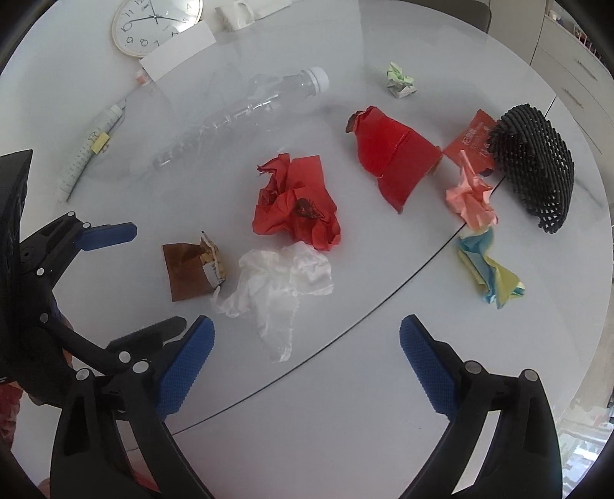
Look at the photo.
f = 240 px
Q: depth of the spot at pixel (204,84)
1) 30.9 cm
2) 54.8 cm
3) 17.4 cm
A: 1
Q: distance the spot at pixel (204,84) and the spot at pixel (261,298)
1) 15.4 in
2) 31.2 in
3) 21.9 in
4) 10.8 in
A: 1
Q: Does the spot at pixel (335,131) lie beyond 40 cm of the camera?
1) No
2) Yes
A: 1
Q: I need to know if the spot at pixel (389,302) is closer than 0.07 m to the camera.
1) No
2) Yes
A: 1
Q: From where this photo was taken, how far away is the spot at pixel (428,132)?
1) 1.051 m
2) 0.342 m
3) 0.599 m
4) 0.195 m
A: 4
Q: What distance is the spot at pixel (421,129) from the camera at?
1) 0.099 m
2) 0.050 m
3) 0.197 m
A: 3
